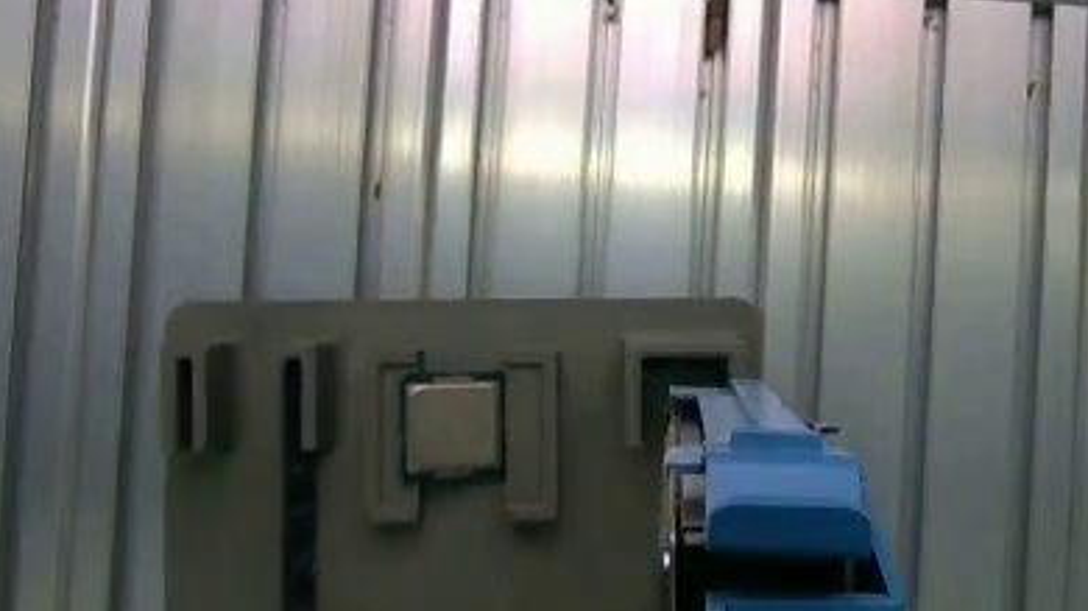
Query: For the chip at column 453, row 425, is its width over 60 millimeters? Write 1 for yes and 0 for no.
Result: 0
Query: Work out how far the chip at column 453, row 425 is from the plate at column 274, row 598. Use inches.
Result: 3.4 inches.
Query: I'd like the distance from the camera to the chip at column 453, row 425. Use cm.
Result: 37.7 centimeters.
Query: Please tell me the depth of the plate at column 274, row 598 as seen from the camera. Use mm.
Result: 380 millimeters.
